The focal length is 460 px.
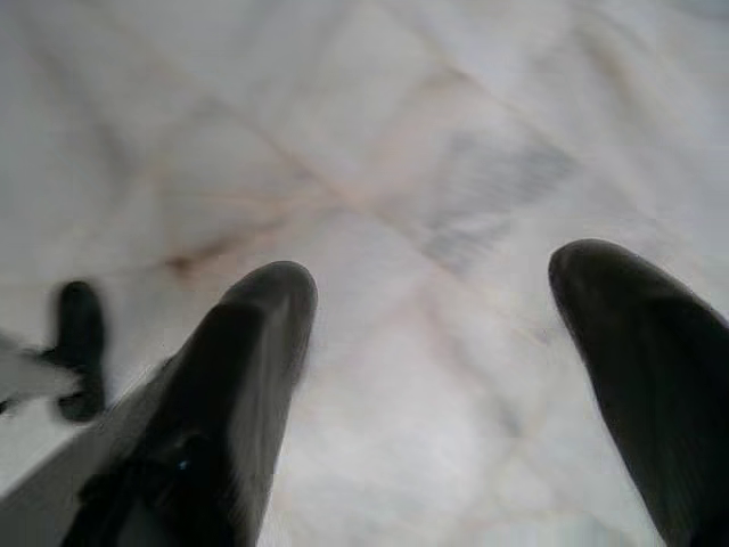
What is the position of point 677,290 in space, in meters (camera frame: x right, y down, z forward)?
(0.050, 0.004, 0.074)

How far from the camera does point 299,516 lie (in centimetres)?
61.1

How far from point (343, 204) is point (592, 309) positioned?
569mm

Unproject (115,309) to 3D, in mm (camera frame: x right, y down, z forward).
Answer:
(-332, 60, 619)

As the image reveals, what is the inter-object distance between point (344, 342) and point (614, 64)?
685mm

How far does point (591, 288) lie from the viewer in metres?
0.085

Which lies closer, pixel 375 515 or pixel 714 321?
pixel 714 321

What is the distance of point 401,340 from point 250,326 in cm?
58.5

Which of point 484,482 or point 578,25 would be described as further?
point 578,25

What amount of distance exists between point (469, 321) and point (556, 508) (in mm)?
292

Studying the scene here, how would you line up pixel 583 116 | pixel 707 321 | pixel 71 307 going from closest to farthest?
pixel 707 321, pixel 71 307, pixel 583 116

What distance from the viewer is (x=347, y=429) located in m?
0.624

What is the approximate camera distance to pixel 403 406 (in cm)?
63.4

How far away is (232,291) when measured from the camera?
0.080 m

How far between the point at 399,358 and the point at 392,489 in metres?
0.177

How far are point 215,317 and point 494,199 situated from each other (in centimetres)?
64.4

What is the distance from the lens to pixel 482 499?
2.104ft

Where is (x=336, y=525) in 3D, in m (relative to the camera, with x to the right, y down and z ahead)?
(-0.036, 0.349, 0.615)

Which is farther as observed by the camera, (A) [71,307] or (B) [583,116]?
(B) [583,116]

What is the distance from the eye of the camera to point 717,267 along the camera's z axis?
80.5cm

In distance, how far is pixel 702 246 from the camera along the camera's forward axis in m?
0.807

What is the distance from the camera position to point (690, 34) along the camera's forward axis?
0.834m

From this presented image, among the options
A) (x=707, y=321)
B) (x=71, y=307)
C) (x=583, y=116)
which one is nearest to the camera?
(x=707, y=321)
